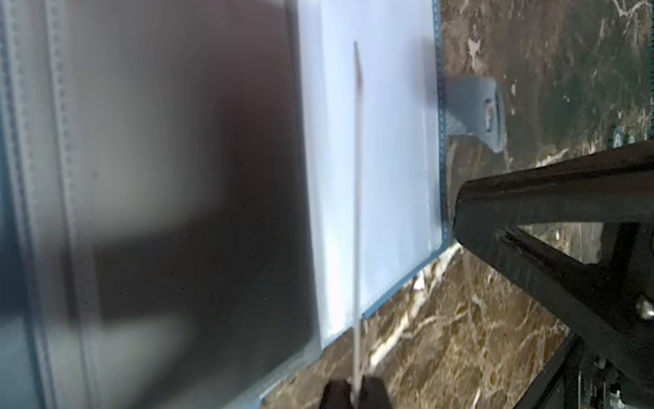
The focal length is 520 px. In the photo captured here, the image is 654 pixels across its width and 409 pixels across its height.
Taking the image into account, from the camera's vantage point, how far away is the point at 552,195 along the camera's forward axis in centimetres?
17.4

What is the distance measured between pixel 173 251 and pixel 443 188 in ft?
0.384

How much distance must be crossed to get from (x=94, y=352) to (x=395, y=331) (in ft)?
0.379

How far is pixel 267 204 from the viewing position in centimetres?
12.7

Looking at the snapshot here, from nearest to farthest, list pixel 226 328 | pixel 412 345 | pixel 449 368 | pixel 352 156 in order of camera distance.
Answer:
pixel 226 328
pixel 352 156
pixel 412 345
pixel 449 368

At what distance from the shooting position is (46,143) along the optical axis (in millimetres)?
87

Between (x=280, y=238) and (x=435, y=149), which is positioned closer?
(x=280, y=238)

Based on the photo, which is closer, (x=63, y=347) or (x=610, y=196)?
(x=63, y=347)

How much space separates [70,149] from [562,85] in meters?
0.302

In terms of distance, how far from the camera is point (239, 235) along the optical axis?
4.77 inches

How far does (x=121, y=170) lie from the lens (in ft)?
0.320

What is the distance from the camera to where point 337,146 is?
5.69 inches

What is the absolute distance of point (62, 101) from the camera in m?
0.087

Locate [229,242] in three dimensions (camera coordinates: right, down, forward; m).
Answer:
(-0.021, 0.007, 0.120)

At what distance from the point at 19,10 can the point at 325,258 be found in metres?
0.091

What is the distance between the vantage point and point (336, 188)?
14.7 cm

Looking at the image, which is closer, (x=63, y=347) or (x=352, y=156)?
(x=63, y=347)

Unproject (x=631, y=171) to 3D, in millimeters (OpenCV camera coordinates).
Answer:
(105, -11, 176)

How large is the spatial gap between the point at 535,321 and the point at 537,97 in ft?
0.398

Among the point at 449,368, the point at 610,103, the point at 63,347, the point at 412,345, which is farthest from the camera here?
the point at 610,103

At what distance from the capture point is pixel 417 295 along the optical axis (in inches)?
8.01

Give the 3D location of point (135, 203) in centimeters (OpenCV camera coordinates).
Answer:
(-3.6, -0.1, 10.2)
